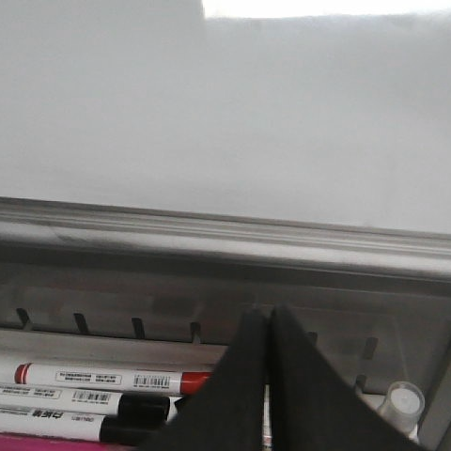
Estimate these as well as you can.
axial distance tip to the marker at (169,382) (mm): 156
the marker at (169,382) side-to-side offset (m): left 0.07
